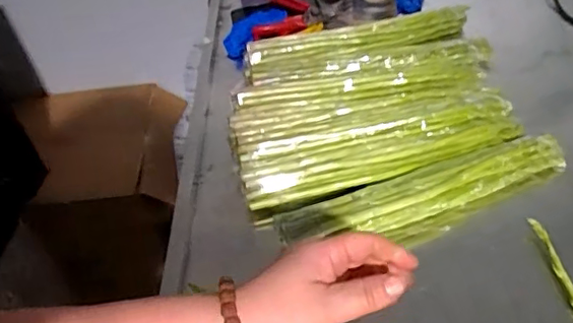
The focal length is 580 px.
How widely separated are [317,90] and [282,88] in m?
0.051

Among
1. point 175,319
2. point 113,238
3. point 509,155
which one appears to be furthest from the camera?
point 113,238

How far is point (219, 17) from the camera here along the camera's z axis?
118.3 cm

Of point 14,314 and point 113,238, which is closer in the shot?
point 14,314

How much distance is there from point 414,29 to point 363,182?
1.134ft

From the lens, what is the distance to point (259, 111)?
2.676ft

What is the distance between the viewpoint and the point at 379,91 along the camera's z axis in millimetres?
825

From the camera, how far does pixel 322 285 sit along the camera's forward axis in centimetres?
37.3

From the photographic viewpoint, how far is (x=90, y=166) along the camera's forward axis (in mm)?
1304

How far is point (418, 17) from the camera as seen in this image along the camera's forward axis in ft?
3.142

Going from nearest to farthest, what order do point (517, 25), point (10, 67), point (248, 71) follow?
point (248, 71) < point (517, 25) < point (10, 67)

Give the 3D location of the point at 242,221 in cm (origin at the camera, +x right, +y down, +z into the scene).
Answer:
(-5.7, 7.7, 74.6)

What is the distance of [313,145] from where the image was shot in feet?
2.460

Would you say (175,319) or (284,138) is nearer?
(175,319)

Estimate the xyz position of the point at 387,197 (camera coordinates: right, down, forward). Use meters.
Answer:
(0.117, 0.042, 0.675)

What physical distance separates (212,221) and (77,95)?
761 millimetres

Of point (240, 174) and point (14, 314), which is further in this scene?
point (240, 174)

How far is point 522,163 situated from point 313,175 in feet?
0.833

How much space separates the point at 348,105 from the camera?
2.661 ft

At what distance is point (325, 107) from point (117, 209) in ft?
1.582

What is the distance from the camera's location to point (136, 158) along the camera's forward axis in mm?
1302

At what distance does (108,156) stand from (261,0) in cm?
50.0

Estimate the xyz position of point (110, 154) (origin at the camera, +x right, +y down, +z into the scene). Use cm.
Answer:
(-39.4, -1.5, 130.1)
